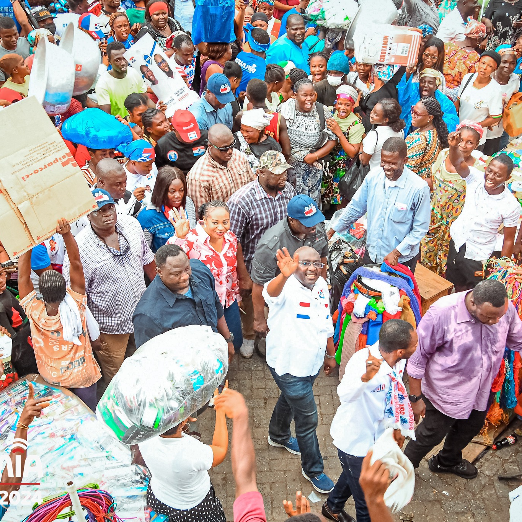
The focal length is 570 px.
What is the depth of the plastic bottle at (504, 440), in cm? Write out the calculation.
Opposite edges: (491, 446), (517, 438)
True span ≈ 23.4 cm
Span in pixels = √((517 - 491)² + (446 - 438)²) = 27 px
Distance = focal length · true span / span in pixels = 570 · 23.4 / 27 = 494.0 cm
